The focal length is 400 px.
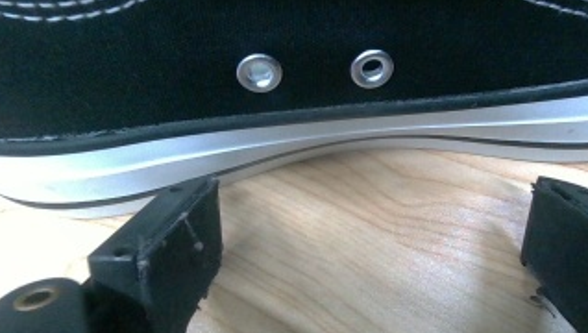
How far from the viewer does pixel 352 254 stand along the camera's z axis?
0.434 ft

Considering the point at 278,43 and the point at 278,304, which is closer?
the point at 278,43

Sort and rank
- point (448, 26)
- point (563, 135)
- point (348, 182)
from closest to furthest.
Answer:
point (448, 26) → point (563, 135) → point (348, 182)

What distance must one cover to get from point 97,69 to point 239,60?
32 millimetres

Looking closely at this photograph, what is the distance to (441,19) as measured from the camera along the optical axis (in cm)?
8.3

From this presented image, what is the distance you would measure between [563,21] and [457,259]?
0.252ft

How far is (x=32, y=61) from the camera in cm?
9.3

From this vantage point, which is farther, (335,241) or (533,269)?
(335,241)

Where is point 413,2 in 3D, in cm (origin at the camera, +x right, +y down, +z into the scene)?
(2.4, -3.3, 8.1)

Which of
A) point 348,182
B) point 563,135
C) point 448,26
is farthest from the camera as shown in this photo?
point 348,182

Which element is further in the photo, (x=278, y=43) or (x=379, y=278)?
(x=379, y=278)

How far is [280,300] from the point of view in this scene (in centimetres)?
12.9

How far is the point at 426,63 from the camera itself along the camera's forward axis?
9.1cm

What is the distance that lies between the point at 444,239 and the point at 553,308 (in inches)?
1.55

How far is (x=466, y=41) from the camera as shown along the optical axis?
3.44 inches

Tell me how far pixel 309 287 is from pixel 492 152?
0.077 metres

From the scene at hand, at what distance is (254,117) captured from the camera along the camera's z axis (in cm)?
10.2

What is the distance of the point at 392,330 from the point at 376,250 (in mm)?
26

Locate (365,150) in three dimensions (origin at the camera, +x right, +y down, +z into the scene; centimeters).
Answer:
(2.6, -0.6, 14.4)

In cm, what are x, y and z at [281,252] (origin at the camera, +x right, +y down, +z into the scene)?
(-0.4, 2.9, 13.5)

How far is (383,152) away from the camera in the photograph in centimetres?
14.4

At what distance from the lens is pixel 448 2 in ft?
0.265

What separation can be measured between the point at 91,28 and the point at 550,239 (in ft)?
0.357
